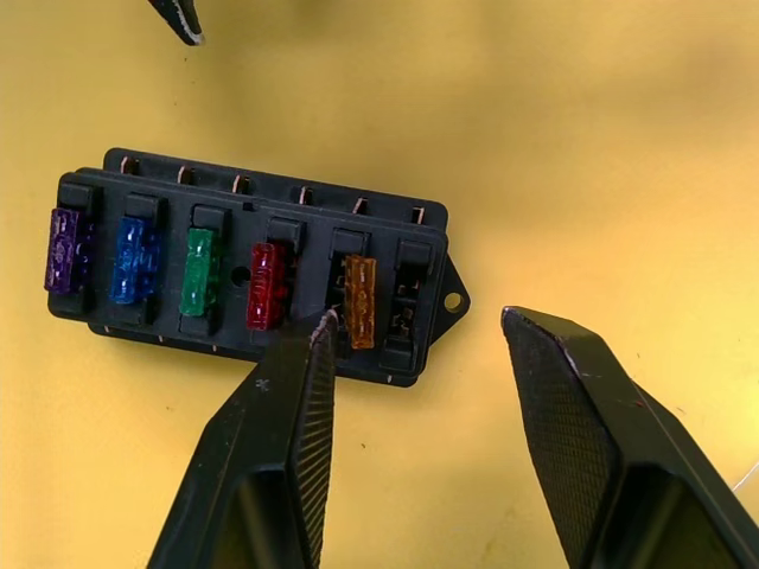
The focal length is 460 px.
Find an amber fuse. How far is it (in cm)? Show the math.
Pixel: (359, 301)
Edge pixels: (360, 256), (360, 349)
Size in pixels = 349 − 256 = 93 px
Physical size ≈ 2.3 cm
Distance = focal length × physical size / size in pixels = 460 × 2.3 / 93 = 11.4 cm
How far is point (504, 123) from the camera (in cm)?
13.5
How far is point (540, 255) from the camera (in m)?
0.135
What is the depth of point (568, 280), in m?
0.134
